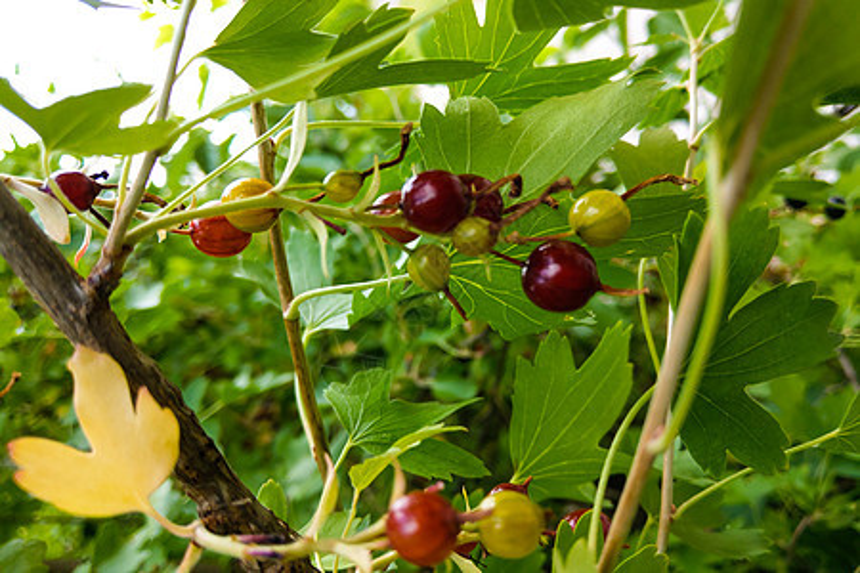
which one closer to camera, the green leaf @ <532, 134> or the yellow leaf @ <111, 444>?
the yellow leaf
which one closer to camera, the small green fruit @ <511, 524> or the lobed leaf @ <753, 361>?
the small green fruit
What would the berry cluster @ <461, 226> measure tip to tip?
6.5 cm
